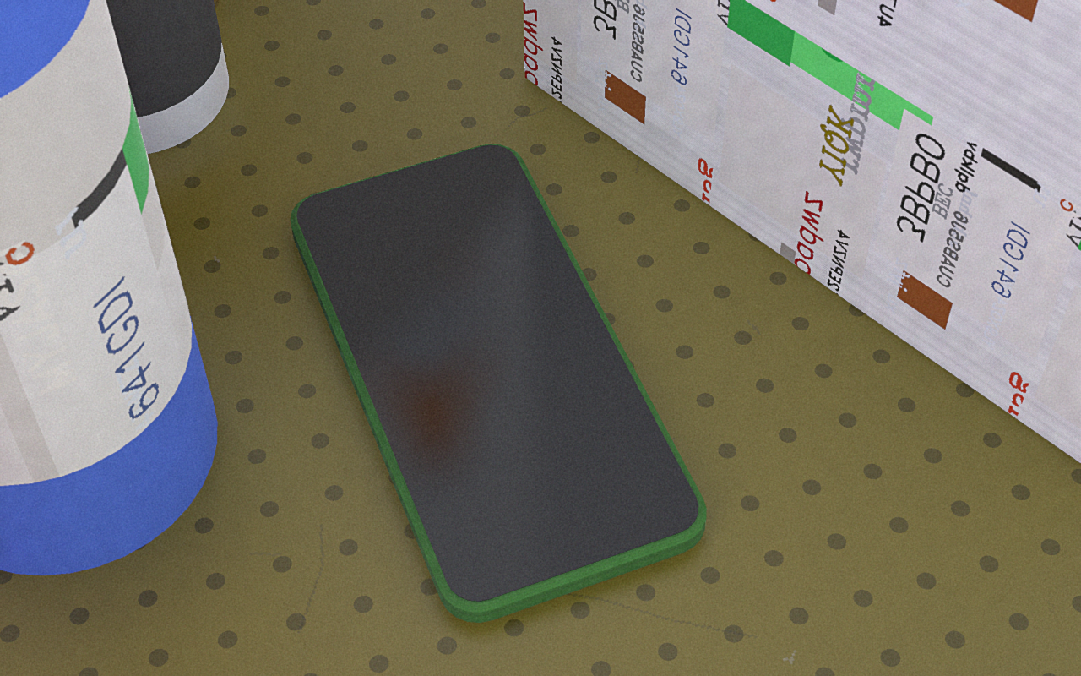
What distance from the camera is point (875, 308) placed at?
18.36 inches

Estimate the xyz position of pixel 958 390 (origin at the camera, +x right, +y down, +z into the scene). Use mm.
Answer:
(108, 14, 456)

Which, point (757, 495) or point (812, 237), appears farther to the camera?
point (812, 237)

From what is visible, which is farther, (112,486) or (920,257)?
(920,257)

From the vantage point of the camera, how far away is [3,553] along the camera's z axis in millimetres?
418

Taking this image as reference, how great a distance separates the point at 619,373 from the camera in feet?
1.48

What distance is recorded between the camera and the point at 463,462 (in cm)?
43.4

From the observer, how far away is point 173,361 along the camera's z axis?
1.324 ft

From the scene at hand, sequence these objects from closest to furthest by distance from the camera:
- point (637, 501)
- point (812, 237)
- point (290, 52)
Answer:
point (637, 501) < point (812, 237) < point (290, 52)

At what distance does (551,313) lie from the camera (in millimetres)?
462

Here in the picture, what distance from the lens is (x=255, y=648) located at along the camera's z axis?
413mm

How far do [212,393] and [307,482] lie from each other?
0.127ft

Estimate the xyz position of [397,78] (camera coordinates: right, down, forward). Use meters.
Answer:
(-0.043, -0.078, 0.528)

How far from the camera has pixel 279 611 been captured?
419mm

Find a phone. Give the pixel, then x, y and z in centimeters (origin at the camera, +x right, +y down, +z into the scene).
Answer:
(494,384), at (-1.2, 1.2, 44.9)

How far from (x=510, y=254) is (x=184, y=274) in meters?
0.09

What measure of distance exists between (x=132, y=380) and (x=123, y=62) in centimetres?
12.8

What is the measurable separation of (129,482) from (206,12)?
0.15m
